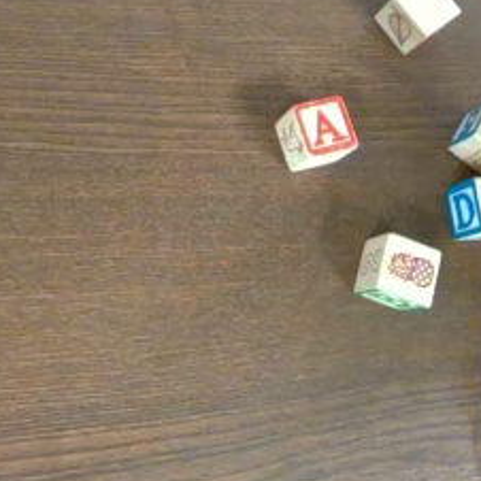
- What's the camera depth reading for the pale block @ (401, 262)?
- 354 mm from the camera.
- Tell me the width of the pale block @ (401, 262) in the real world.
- My estimate is 38 mm.
